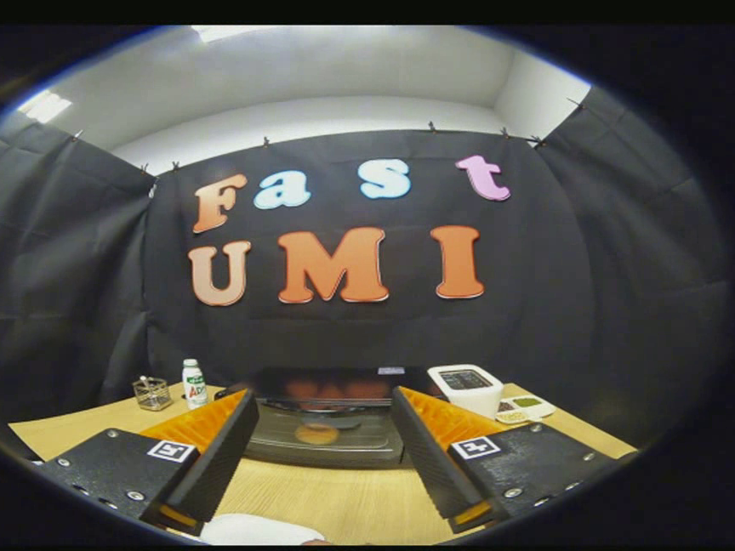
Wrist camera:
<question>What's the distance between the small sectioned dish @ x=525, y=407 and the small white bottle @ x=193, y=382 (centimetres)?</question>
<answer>About 89.6 cm.</answer>
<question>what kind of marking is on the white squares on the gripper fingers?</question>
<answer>Black square fiducial-style markers</answer>
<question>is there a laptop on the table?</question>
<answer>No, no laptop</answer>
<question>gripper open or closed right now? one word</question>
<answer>Open</answer>
